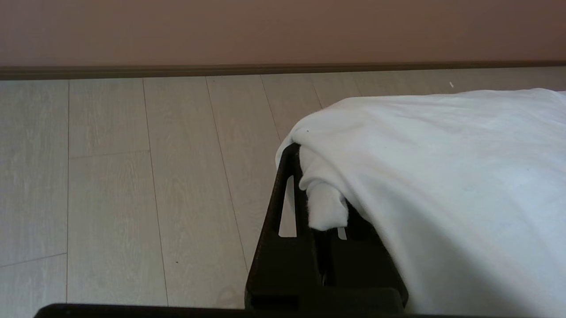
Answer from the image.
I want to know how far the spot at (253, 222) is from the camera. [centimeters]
About 84.7 centimeters from the camera.
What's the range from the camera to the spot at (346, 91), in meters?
Close to 1.180 meters.
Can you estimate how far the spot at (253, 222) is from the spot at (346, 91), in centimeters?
Around 67.0 centimeters.
